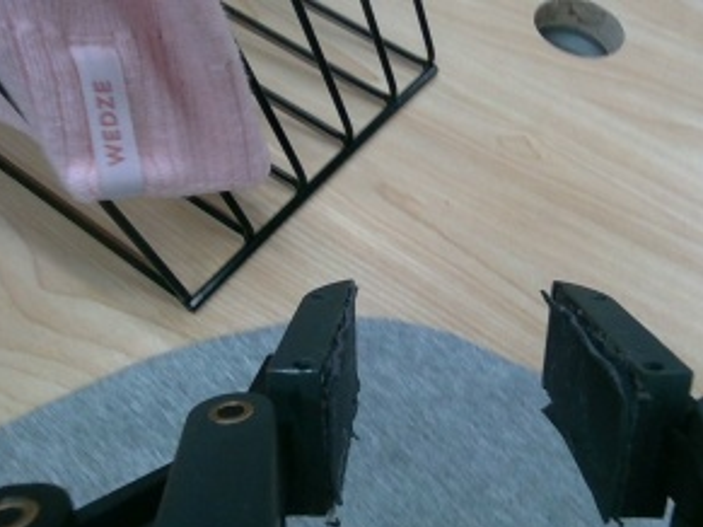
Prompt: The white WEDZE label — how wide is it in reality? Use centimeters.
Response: 1

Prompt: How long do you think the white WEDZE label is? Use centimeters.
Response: 4

